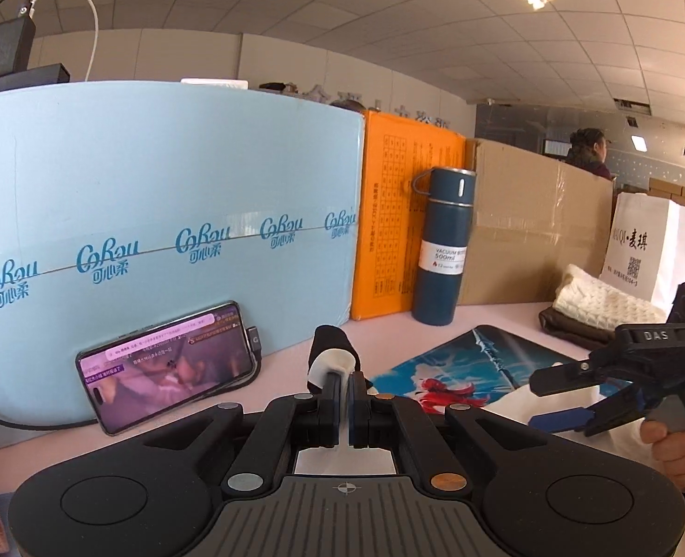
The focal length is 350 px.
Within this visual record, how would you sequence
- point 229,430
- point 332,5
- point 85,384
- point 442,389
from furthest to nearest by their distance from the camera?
1. point 332,5
2. point 442,389
3. point 85,384
4. point 229,430

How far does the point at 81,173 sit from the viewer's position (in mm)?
193

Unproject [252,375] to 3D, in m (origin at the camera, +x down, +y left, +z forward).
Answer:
(0.097, 0.090, 0.330)

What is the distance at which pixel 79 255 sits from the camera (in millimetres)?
207

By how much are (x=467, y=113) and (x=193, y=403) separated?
22.246ft

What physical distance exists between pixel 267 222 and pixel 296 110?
0.120 meters

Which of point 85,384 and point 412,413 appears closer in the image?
point 412,413

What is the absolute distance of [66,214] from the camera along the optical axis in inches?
7.55

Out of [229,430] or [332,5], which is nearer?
[229,430]

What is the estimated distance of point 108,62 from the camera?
100.69 inches

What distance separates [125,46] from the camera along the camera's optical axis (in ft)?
8.516

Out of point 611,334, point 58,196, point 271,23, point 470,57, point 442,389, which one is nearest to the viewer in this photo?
point 58,196

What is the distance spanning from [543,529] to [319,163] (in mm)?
372

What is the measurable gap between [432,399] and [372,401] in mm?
239

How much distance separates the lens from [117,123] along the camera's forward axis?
0.203 metres

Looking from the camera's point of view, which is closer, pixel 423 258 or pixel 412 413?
pixel 412 413

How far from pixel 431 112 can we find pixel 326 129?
5.773 metres

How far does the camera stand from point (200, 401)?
0.290 meters

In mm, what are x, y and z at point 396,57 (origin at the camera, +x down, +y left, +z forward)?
(-3039, -714, 4025)

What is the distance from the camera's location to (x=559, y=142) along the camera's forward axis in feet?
15.616

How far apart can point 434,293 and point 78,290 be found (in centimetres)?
42.8

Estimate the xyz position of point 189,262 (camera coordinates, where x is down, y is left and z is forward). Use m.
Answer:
(-0.015, 0.133, 0.282)

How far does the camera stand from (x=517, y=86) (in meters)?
4.124
